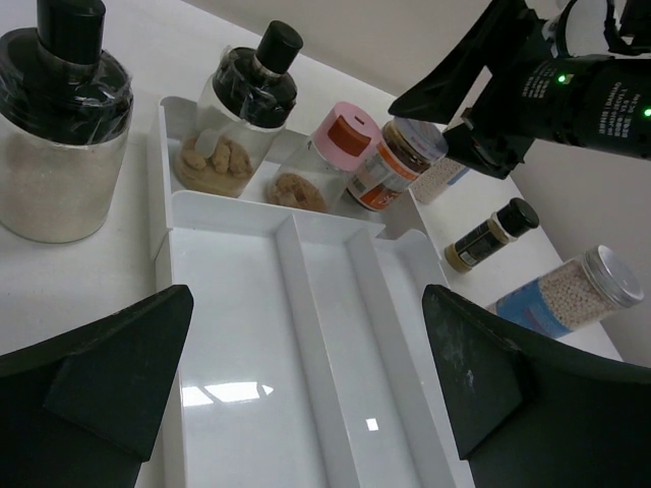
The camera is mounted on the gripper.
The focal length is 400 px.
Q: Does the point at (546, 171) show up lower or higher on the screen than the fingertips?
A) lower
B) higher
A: B)
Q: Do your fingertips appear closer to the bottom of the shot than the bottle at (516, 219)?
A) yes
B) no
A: A)
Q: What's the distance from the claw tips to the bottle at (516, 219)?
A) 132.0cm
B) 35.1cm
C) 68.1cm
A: B)
